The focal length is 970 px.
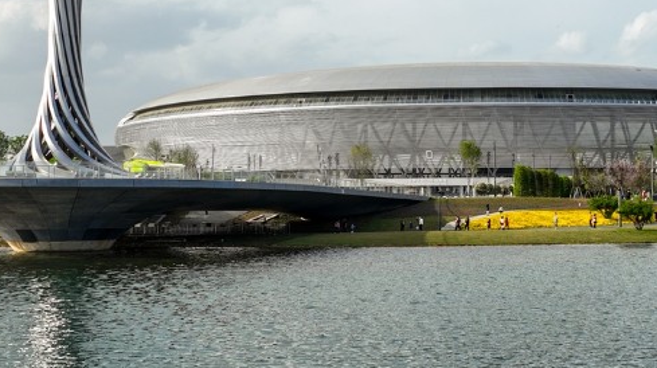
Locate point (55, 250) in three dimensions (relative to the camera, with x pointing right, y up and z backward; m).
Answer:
(-21.43, -5.21, -79.20)

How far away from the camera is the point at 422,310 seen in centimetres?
3882

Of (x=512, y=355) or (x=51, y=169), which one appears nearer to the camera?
(x=512, y=355)

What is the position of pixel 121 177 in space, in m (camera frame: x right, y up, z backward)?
(-14.37, 0.45, -69.47)

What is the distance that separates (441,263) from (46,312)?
2797 centimetres

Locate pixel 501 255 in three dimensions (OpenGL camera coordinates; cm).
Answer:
(1229, -509, -6824)

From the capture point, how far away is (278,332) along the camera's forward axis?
34.4 metres

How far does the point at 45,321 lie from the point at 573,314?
2042 cm

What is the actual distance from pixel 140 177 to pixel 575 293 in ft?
118

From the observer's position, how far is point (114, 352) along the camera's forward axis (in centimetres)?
3185

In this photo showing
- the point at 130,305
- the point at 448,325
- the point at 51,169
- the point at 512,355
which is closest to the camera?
the point at 512,355

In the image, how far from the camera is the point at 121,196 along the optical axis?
238 feet

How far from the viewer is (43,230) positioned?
253ft

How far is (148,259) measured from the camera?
235ft

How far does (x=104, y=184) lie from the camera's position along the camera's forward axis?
69.4 metres

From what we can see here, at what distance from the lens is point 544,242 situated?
76.6m

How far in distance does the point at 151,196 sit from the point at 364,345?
45233mm

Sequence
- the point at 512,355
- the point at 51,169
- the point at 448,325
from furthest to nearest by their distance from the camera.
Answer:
the point at 51,169, the point at 448,325, the point at 512,355

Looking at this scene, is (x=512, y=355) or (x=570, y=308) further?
(x=570, y=308)

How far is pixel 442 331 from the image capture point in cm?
3360

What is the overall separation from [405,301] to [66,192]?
35.1 meters

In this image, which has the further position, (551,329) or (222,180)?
(222,180)

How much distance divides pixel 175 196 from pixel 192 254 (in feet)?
16.7
